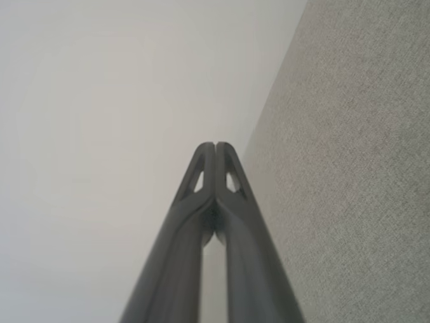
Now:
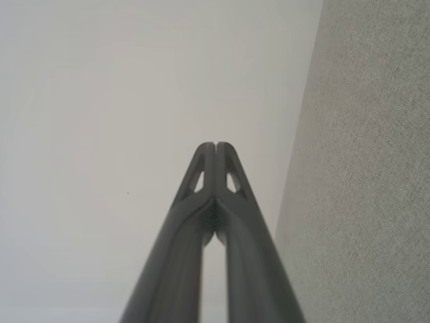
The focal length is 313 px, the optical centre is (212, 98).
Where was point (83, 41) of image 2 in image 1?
[55, 14]
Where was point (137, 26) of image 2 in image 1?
[114, 11]
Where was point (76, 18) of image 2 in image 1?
out of view
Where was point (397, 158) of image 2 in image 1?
[339, 177]
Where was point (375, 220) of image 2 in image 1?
[310, 230]
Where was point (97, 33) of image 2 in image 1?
[71, 9]
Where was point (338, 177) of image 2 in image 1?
[283, 188]
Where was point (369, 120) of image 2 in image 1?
[320, 141]
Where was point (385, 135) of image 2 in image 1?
[332, 156]
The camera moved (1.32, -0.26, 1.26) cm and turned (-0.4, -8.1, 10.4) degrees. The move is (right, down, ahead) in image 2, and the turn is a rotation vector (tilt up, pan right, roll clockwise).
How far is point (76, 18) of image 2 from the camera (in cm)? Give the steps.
Same point in image 1: out of view, so can't triangulate
Depth by eye: about 50.1 cm
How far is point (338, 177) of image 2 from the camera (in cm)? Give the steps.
Same point in image 1: (283, 188)
Lens distortion: small
With the camera's turn undone = (283, 188) rotated by (0.4, 8.1, -10.4) degrees = (347, 171)
Disparity in x = 347 - 338 = 9 px, too small to triangulate
Depth by eye: about 28.7 cm
